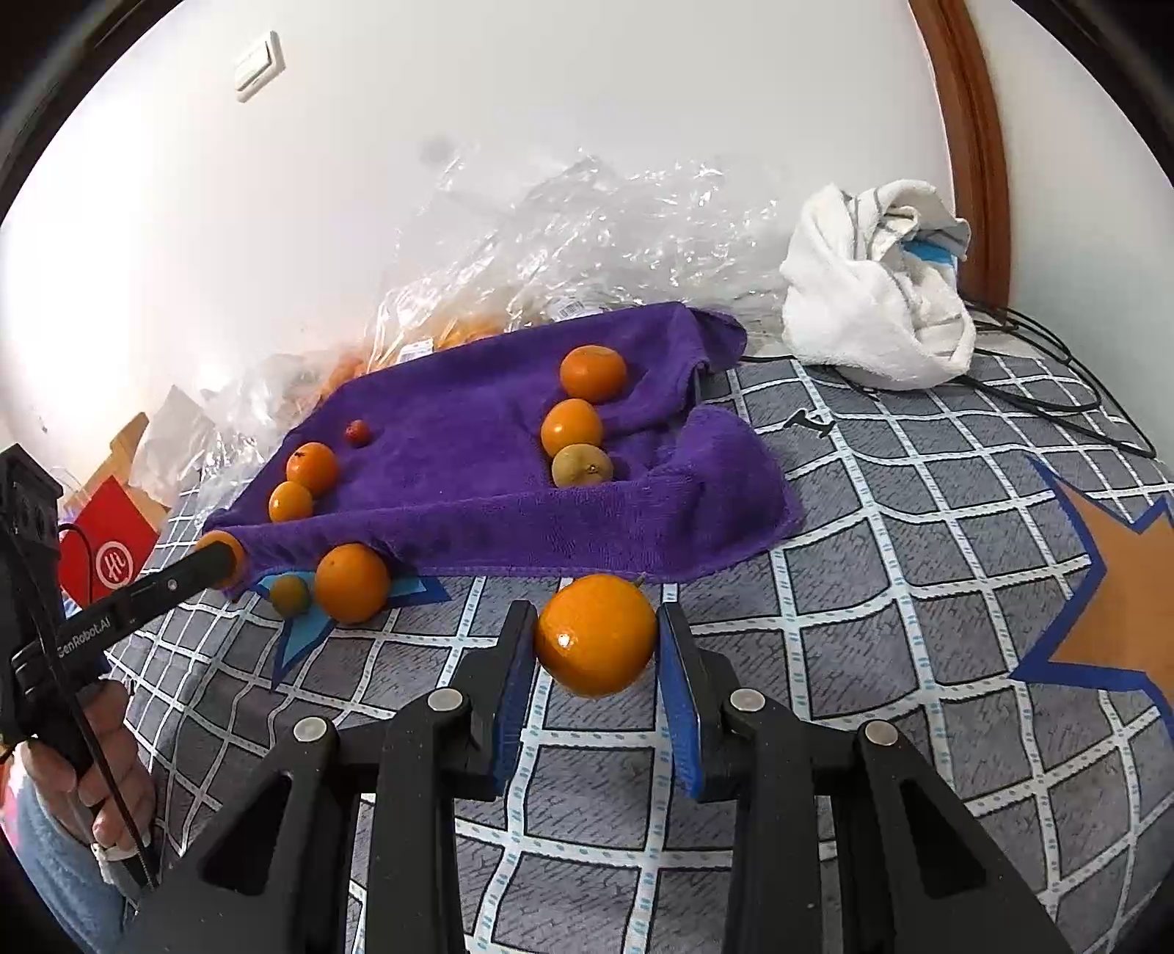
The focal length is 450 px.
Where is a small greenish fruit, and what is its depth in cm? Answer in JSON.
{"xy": [289, 594], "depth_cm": 20.3}
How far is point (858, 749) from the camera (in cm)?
6.1
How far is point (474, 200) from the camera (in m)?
0.39
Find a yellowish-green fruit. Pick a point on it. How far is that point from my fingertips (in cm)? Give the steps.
Where the fingertips would meet: at (599, 625), depth ~ 12.9 cm
Yellowish-green fruit: at (580, 466), depth ~ 20.0 cm
Forward = object depth - fingertip depth = 20.0 - 12.9 = 7.1 cm
Right of the fingertips ~ -0.8 cm
Down from the fingertips ~ -5.2 cm
Straight-line distance = sqrt(forward**2 + right**2 + down**2) = sqrt(7.1**2 + (-0.8)**2 + (-5.2)**2) = 8.8 cm
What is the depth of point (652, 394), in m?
0.24
